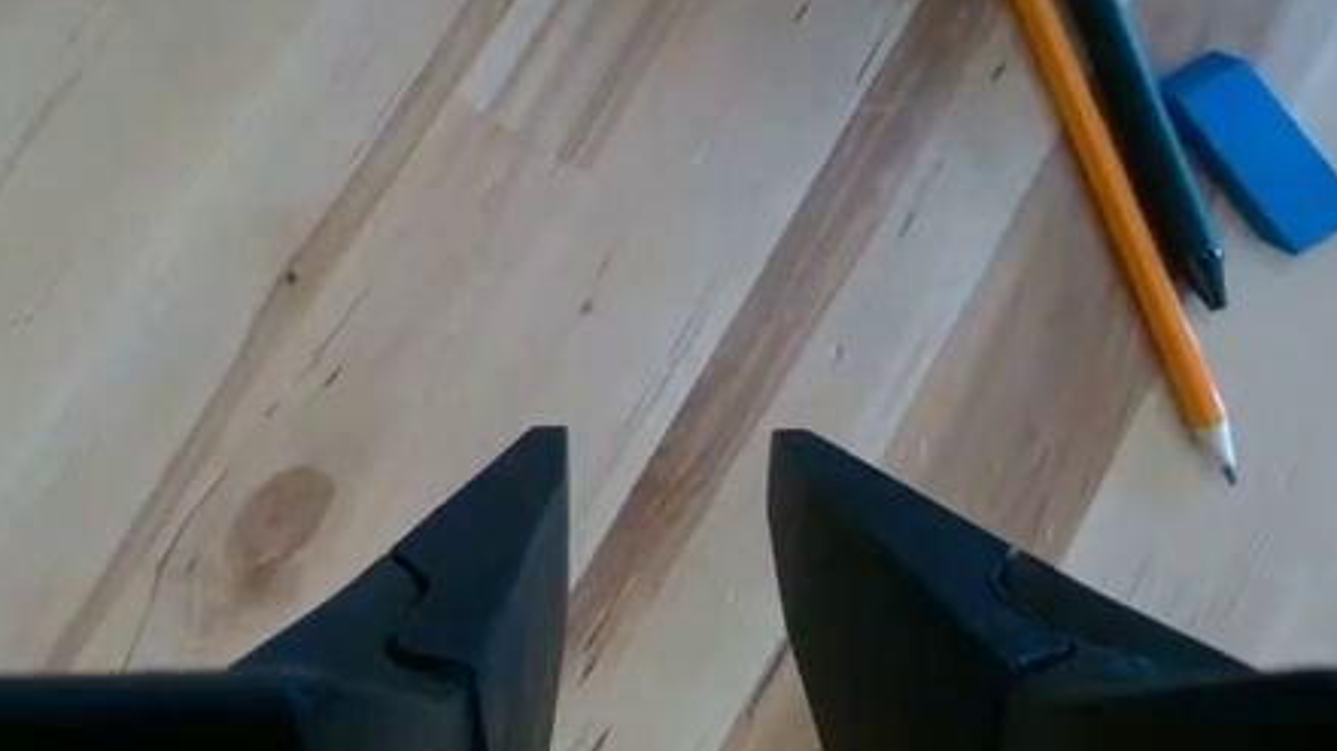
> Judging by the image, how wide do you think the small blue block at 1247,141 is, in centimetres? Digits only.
2.2
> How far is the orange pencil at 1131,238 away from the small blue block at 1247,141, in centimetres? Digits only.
3.4
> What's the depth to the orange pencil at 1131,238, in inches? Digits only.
8.8
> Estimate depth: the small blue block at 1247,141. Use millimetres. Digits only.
224
